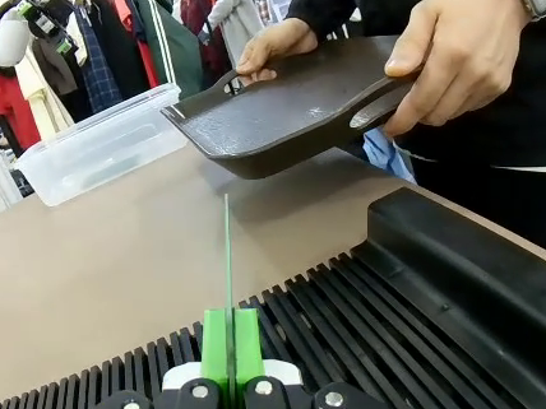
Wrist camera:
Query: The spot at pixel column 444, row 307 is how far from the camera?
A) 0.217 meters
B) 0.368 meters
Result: A) 0.217 meters
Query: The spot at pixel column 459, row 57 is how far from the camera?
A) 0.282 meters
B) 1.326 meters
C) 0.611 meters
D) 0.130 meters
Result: A) 0.282 meters
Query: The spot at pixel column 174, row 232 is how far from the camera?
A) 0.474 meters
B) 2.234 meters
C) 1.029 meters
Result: A) 0.474 meters
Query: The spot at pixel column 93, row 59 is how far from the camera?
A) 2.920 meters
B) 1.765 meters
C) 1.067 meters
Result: B) 1.765 meters
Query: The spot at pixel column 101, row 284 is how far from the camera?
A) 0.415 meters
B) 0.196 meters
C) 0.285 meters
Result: A) 0.415 meters
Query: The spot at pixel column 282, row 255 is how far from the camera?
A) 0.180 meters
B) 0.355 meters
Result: B) 0.355 meters
